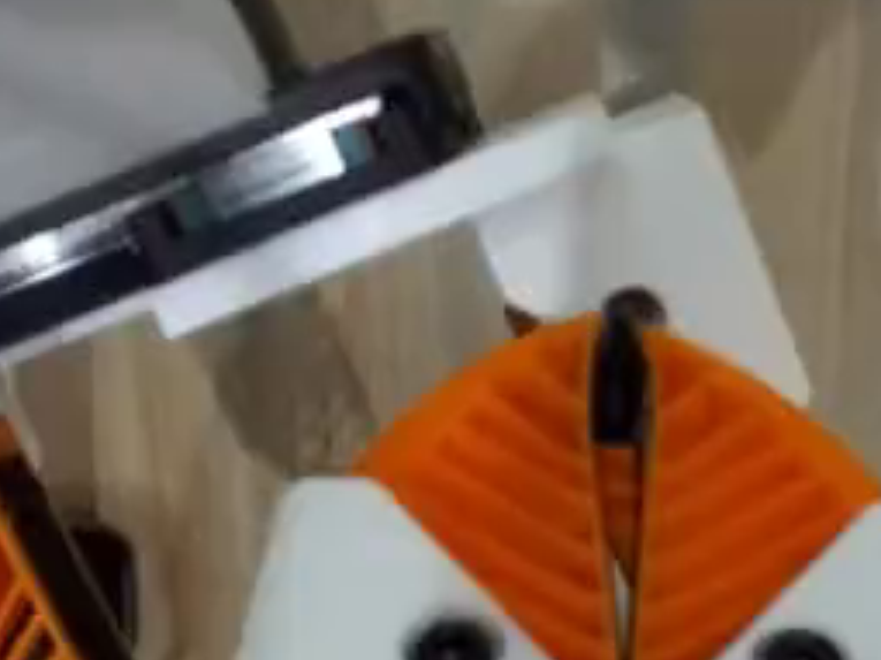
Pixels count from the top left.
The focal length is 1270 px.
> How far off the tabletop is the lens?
366mm.
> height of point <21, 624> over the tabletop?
175mm.
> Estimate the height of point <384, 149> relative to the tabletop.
190mm.
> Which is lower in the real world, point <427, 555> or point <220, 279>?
Point <220, 279>.
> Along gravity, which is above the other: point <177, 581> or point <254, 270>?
Point <254, 270>.
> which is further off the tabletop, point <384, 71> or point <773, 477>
Point <773, 477>.
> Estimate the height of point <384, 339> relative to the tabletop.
0mm.
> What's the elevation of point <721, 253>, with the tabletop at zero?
171mm.
